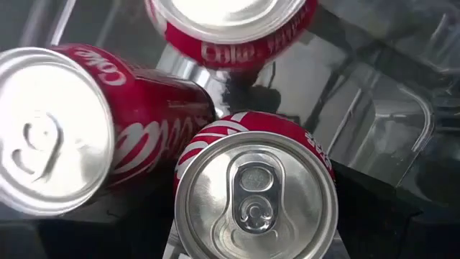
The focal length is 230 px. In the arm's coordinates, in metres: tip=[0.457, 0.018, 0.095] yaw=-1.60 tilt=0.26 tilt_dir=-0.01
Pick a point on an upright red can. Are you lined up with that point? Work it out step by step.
Upright red can: at (255, 191)
Spot straight below the gripper: (253, 172)
Error right in the picture ≈ -0.002 m
Error up in the picture ≈ 0.003 m
Picture right, in the arm's axes = (cos(yaw), sin(yaw)) = (cos(-1.60), sin(-1.60)) = (-0.029, -1.000)
Picture up, in the arm's axes = (-sin(yaw), cos(yaw)) = (1.000, -0.029)
Move = error right * picture right + error up * picture up = -0.002 * (-0.029, -1.000) + 0.003 * (1.000, -0.029) = (0.003, 0.002) m
Goal = tip + move = (0.457, 0.018) + (0.003, 0.002) = (0.460, 0.020) m
Distance to move = sqrt(0.003^2 + 0.002^2) = 0.004 m
Lined up (within 0.02 m)? 0.004 < 0.02, so yes
